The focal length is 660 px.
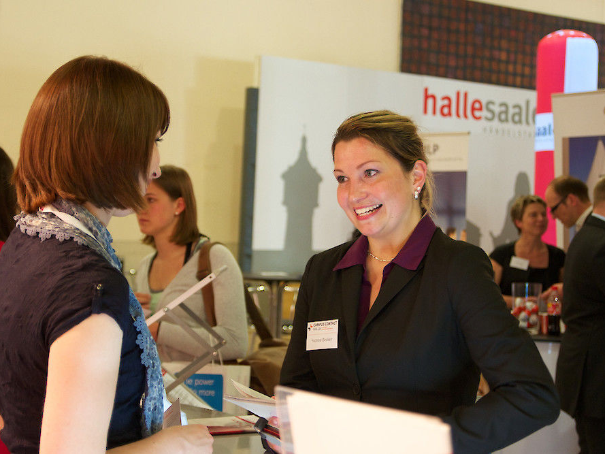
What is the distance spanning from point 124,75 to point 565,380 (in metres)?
3.09

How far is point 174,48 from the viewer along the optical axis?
6494 millimetres

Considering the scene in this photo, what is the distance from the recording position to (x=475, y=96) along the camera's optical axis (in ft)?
24.1

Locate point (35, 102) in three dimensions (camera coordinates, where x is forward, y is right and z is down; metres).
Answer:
(1.14, -0.47, -0.22)

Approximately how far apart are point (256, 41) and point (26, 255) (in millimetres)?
6126

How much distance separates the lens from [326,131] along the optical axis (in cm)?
661

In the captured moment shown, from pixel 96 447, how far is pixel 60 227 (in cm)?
36

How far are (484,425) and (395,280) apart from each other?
0.39 m

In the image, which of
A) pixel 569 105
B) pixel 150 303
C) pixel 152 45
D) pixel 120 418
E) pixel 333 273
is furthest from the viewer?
pixel 152 45

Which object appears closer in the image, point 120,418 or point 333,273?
point 120,418

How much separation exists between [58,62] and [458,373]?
5.43m

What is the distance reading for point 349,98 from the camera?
6701mm

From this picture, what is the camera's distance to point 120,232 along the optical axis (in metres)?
6.24

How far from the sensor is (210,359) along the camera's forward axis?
2514mm

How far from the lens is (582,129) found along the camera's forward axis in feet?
15.6

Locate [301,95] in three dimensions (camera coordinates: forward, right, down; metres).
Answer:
(6.45, -0.01, -1.29)

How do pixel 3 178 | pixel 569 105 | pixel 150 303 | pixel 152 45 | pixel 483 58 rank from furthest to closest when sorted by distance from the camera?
pixel 483 58, pixel 152 45, pixel 569 105, pixel 150 303, pixel 3 178

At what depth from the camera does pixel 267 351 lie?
283 centimetres

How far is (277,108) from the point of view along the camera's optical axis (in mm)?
6357

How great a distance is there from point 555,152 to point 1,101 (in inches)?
182

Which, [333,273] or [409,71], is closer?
[333,273]

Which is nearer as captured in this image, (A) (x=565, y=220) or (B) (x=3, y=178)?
(B) (x=3, y=178)

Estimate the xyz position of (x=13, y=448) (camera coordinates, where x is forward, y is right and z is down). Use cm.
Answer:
(108, -48, 37)
